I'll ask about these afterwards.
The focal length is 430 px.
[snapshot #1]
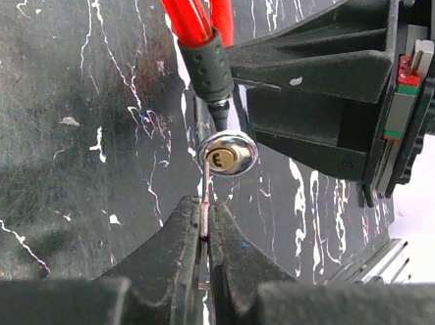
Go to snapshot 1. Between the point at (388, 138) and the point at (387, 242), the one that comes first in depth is the point at (388, 138).
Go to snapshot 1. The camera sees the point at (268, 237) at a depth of 12.6 in.
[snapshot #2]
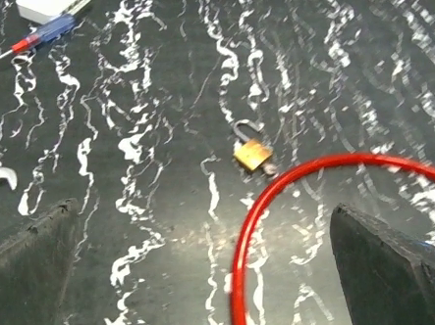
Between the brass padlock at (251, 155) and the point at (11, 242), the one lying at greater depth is the brass padlock at (251, 155).
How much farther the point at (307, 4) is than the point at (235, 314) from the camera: 12.9 in.
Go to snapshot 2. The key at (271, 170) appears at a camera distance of 19.3 in.
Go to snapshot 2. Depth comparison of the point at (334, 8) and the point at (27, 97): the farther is the point at (334, 8).
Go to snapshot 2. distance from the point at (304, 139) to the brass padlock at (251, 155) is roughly 3.1 in
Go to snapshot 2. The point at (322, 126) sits 21.4 in from the camera.
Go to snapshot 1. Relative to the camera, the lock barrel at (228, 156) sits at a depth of 6.5 in.
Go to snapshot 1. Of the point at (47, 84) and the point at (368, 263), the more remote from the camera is the point at (368, 263).
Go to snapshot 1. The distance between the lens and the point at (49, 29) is 6.8 in.
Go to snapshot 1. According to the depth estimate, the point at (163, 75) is 9.1 in from the camera.
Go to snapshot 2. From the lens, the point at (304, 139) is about 20.8 in away.
